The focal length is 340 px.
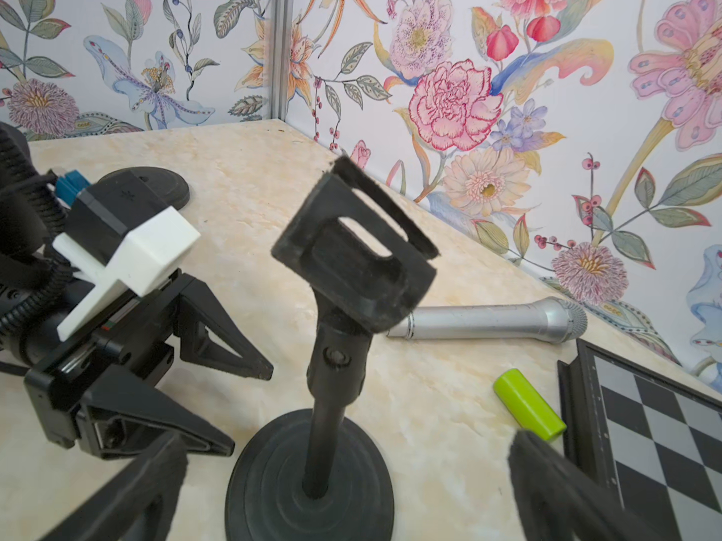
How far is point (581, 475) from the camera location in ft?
0.253

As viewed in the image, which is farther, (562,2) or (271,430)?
(562,2)

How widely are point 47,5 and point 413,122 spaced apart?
0.591 m

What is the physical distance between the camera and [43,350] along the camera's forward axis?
0.596 ft

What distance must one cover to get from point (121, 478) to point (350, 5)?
0.734 m

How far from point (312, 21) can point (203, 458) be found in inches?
29.33

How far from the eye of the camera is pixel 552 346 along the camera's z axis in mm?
408

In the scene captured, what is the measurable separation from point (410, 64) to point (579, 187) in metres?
0.326

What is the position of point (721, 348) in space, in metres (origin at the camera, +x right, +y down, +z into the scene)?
(0.441, 0.089, 0.434)

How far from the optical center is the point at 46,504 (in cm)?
20.1

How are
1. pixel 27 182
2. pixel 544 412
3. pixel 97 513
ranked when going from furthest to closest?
pixel 544 412 → pixel 27 182 → pixel 97 513

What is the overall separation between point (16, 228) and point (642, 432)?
46.1cm

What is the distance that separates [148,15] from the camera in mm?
563

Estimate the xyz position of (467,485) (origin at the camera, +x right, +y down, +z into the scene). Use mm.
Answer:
(83, 157, 270)

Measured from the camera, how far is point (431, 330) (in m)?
0.351

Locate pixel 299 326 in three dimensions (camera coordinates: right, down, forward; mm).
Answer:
(-65, 54, 349)

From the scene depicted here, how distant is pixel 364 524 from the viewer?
212mm

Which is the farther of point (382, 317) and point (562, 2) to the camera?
point (562, 2)

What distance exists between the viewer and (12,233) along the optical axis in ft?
0.543

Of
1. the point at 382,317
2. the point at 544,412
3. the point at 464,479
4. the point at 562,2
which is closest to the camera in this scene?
the point at 382,317

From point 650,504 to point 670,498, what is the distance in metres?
0.020

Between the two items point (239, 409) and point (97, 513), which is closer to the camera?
point (97, 513)

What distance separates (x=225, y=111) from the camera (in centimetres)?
74.7
